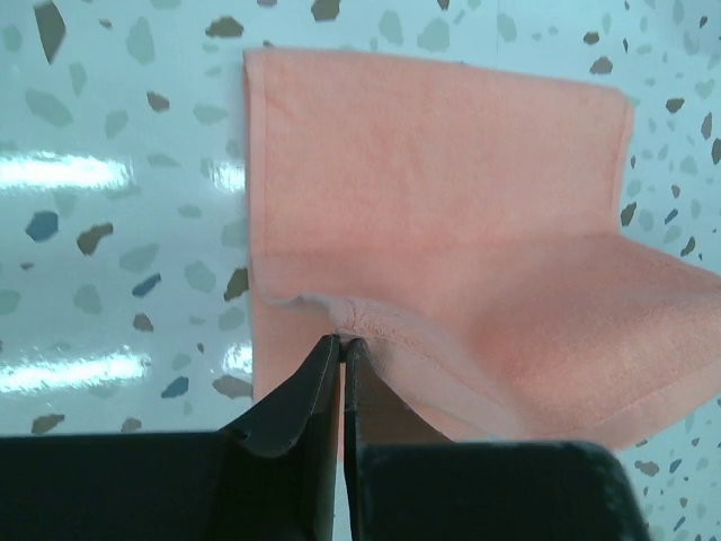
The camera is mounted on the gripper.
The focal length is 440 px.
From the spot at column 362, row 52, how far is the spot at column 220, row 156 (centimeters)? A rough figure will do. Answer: ~10 centimeters
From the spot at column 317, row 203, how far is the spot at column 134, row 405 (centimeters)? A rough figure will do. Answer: ~15 centimeters
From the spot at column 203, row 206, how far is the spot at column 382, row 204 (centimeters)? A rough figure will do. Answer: ~10 centimeters
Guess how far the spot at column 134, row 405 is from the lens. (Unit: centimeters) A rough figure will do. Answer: ~23 centimeters
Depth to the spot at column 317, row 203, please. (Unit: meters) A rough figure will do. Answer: ~0.25 meters
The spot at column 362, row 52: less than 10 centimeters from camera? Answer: no
